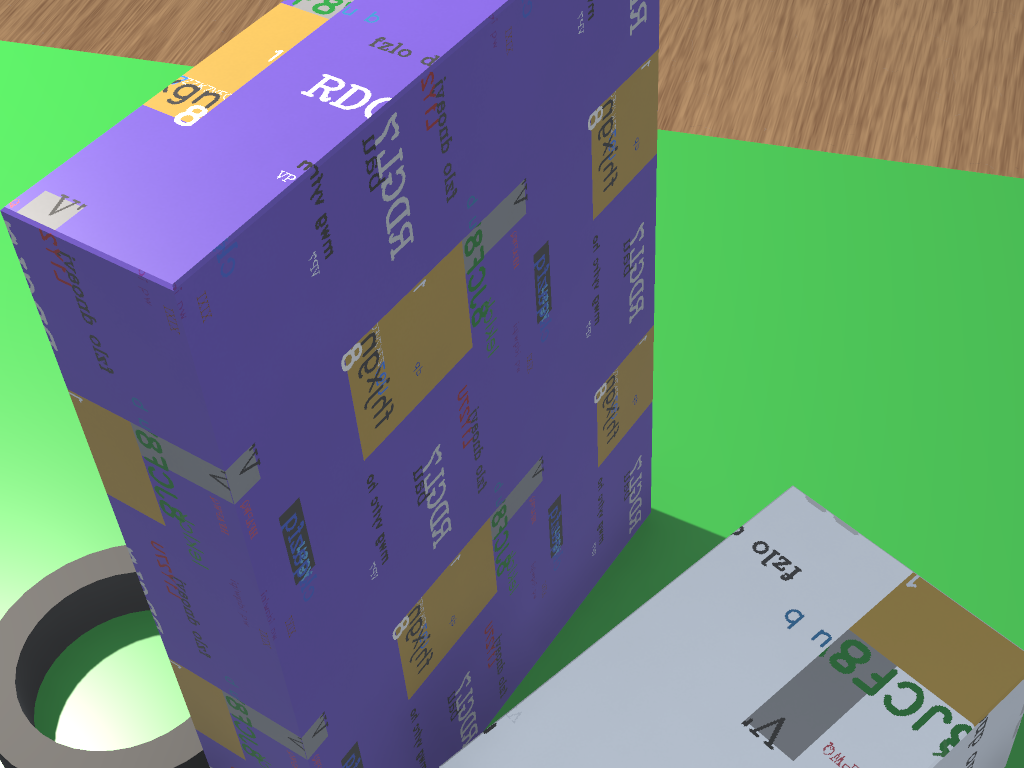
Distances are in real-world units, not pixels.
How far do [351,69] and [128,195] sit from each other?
0.063m

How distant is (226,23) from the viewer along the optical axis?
2.146m

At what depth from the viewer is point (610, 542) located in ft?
1.898

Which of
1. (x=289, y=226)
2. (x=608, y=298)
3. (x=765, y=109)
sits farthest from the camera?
(x=765, y=109)

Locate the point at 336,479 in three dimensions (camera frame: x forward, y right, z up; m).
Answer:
(0.386, -0.045, -0.024)

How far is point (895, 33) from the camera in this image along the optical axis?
203.8 centimetres

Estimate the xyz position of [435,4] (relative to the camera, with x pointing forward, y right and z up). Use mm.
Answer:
(372, -19, 93)

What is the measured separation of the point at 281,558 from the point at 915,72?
5.760 feet

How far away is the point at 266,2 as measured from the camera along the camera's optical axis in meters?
2.179

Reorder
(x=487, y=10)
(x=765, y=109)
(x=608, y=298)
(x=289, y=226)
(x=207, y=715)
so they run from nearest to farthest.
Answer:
(x=289, y=226), (x=487, y=10), (x=207, y=715), (x=608, y=298), (x=765, y=109)

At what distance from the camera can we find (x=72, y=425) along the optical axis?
658mm

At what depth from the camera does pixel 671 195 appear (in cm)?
74.6

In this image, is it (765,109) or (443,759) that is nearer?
(443,759)

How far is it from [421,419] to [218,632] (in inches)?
3.11

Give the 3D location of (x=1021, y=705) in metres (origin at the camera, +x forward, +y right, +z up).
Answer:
(0.488, 0.163, -0.103)

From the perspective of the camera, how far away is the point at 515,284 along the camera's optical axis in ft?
1.412

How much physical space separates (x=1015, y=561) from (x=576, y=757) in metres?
0.215

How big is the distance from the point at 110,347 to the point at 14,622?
0.841 feet

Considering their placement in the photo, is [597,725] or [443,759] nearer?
[597,725]

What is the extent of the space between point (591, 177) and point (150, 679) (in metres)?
0.260

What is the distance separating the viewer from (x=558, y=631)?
1.860 ft

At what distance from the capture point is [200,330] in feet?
1.037

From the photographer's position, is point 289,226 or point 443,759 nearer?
point 289,226
